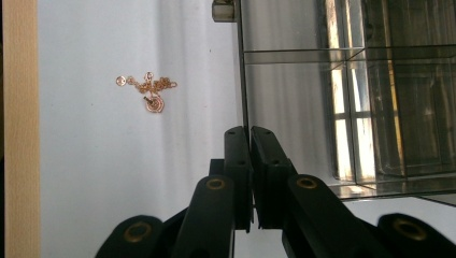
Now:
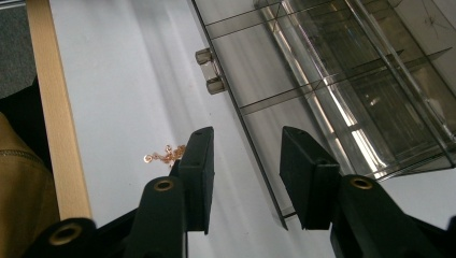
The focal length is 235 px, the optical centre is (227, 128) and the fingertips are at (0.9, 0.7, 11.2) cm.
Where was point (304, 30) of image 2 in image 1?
out of view
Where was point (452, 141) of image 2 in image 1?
out of view
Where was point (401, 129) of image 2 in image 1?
[424, 138]
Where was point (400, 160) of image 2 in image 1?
[409, 176]
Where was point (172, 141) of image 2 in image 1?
[155, 69]
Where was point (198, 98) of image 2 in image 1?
[201, 26]
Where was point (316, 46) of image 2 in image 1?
[370, 5]
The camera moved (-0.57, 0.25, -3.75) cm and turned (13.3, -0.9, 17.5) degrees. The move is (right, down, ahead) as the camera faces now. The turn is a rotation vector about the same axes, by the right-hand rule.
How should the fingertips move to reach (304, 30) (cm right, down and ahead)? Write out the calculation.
In image 1: out of view, so can't triangulate
Depth ≈ 21.4 cm
Right of the camera = (x - centre x) × depth / focal length = (304 - 227) × 21.4 / 235 = 7.0 cm
Down from the camera = (y - centre y) × depth / focal length = (30 - 128) × 21.4 / 235 = -8.9 cm
Offset = (right, down, depth) - fingertips = (7.0, -8.9, 21.4) - (0.9, 0.7, 11.2) = (6.1, -9.6, 10.2) cm
Between the fingers? no
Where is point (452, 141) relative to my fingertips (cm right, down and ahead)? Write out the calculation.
In image 1: out of view, so can't triangulate
Depth ≈ 13.3 cm
Right of the camera ≈ 12.9 cm
Down from the camera ≈ 0.7 cm
Offset = (right, down, depth) - fingertips = (12.9, 0.7, 13.3) - (0.9, 0.7, 11.2) = (12.0, 0.0, 2.1) cm
Between the fingers? no
